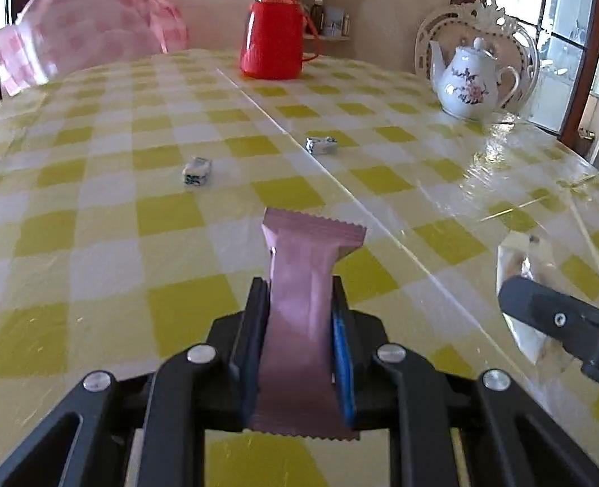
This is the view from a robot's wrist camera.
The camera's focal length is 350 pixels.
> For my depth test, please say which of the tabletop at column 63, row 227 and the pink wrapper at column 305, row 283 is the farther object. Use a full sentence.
Between the tabletop at column 63, row 227 and the pink wrapper at column 305, row 283, the object deeper in the scene is the tabletop.
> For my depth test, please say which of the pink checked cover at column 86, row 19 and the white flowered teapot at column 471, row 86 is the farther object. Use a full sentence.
Between the pink checked cover at column 86, row 19 and the white flowered teapot at column 471, row 86, the object deeper in the scene is the pink checked cover.
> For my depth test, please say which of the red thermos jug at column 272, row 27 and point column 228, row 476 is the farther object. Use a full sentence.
Between the red thermos jug at column 272, row 27 and point column 228, row 476, the object deeper in the scene is the red thermos jug at column 272, row 27.
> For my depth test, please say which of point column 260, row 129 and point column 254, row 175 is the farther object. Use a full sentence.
Between point column 260, row 129 and point column 254, row 175, the object deeper in the scene is point column 260, row 129.
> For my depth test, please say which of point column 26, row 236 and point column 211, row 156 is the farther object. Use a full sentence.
Between point column 26, row 236 and point column 211, row 156, the object deeper in the scene is point column 211, row 156.
